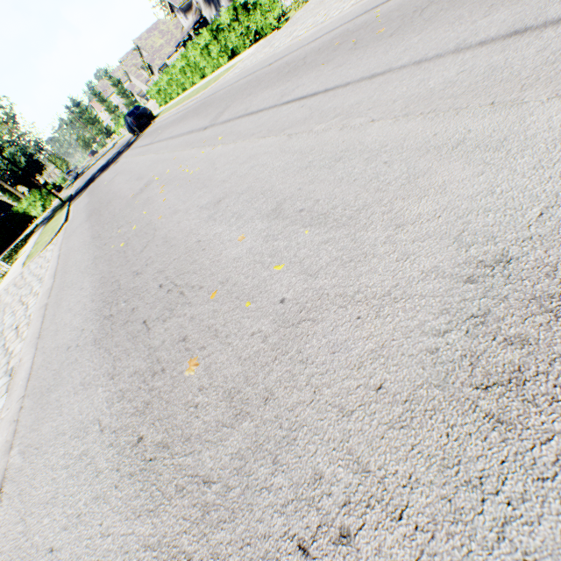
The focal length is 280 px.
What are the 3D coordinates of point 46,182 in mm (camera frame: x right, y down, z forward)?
(-49370, -20656, 59281)

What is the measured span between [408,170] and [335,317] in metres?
1.19

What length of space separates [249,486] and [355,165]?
2.30 metres

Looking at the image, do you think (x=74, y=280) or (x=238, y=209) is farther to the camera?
(x=74, y=280)

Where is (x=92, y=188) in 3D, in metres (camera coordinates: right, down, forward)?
(-11.09, -5.40, 16.55)

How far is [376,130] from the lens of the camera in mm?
2496

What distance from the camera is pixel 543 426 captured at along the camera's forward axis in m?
0.87

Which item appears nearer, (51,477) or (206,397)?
(206,397)

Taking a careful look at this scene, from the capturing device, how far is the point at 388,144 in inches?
88.7

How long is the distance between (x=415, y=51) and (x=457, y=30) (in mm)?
391

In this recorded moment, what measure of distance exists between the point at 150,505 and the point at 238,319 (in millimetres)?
1106

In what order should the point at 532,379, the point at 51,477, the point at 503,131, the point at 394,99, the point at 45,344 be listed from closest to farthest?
the point at 532,379 → the point at 503,131 → the point at 51,477 → the point at 394,99 → the point at 45,344

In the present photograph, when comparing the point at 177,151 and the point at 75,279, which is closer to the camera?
the point at 75,279

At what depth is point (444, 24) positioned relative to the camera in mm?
3053

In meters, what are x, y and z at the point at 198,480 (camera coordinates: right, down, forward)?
(-0.41, 1.01, 1.41)

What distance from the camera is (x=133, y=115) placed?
22.4 metres

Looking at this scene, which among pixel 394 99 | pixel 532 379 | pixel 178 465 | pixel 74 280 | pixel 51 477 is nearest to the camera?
pixel 532 379

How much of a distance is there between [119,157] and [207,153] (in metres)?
18.9

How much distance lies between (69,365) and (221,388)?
2396 mm

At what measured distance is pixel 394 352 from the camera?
1.25 metres

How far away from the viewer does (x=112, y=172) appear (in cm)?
1569

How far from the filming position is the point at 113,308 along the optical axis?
11.0 feet

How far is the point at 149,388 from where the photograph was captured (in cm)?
204
